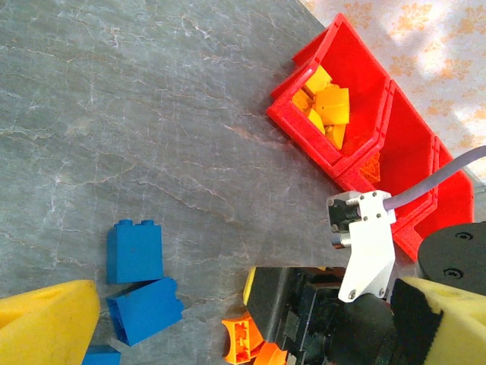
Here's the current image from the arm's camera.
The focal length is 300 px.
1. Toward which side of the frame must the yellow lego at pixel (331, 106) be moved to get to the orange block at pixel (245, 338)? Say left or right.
left
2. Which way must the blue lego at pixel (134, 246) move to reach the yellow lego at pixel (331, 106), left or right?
right
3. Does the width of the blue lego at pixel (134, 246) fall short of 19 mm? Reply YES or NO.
NO
